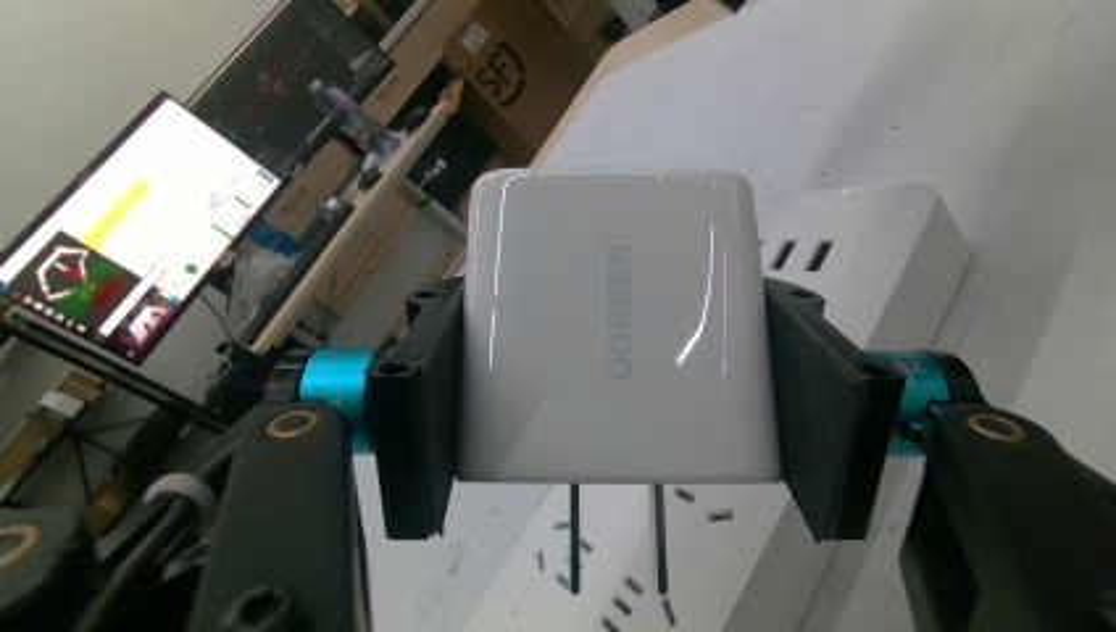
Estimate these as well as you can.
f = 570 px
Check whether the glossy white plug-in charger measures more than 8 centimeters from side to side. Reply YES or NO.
NO
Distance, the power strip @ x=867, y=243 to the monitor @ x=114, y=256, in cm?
168.8 centimeters
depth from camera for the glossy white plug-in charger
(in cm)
7.5 centimeters
